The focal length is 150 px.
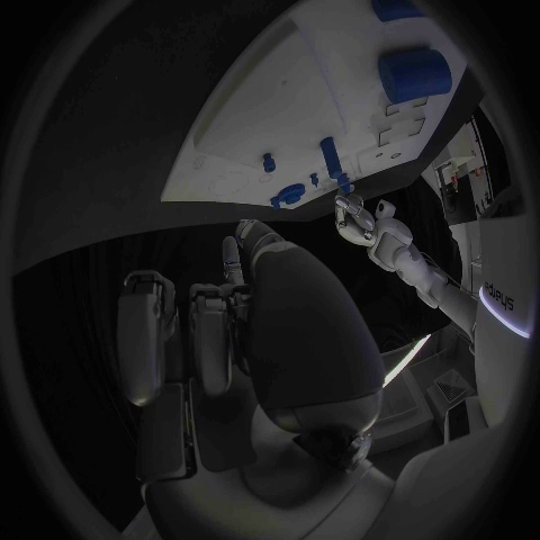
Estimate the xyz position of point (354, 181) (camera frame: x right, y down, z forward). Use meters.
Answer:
(0.242, -0.192, 0.346)

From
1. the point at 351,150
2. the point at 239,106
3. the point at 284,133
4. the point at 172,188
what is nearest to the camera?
the point at 239,106

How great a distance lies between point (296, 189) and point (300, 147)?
140 millimetres

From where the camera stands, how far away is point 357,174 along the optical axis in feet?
0.93

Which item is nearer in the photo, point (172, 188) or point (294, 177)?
point (172, 188)

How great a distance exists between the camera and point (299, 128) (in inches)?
4.52

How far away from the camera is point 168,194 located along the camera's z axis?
0.16 metres

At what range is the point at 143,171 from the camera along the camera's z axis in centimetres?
11.0

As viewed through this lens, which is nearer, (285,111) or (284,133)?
(285,111)

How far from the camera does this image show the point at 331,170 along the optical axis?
14.1 cm

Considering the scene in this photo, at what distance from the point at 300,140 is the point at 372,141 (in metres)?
0.14

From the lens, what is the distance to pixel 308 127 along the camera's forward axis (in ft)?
0.38

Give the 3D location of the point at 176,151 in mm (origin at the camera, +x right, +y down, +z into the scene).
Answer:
(-86, -90, 112)

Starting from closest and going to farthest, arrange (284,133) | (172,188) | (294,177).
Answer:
(284,133), (172,188), (294,177)

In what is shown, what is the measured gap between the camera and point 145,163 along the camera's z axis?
0.341 ft

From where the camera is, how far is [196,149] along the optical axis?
9.9cm

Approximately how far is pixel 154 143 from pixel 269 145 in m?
0.11

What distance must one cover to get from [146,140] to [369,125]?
0.791 ft

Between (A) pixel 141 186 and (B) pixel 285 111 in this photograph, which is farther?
(A) pixel 141 186

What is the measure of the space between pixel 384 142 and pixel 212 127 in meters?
0.20

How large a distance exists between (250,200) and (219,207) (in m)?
0.06

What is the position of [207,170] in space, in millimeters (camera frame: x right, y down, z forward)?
(-68, -92, 153)

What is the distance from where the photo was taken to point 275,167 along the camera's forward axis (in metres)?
0.14
